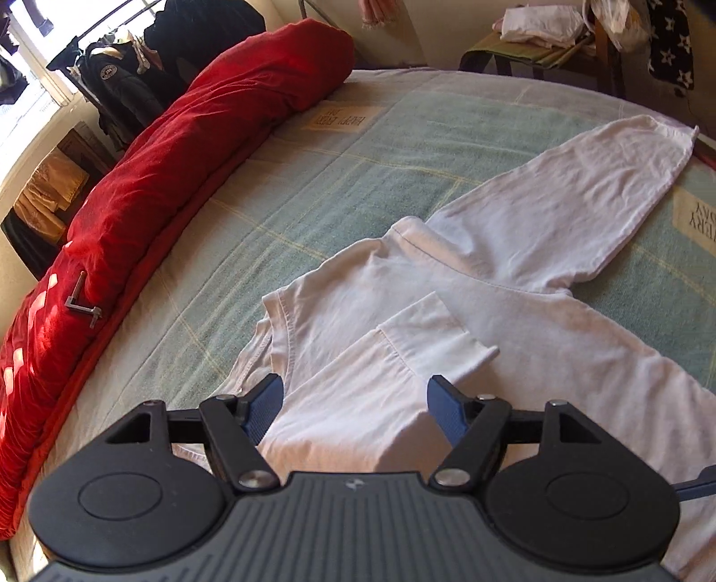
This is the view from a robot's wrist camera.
viewer distance to the surface at x=138, y=276 ... 49 centimeters
depth order the surface at x=172, y=309 vs the surface at x=287, y=80 - farther ... The surface at x=287, y=80
the surface at x=341, y=207 vs the surface at x=356, y=524 farther ... The surface at x=341, y=207
camera range to the surface at x=391, y=65 ... 166 centimeters
camera depth of the surface at x=425, y=294 ... 27 centimeters
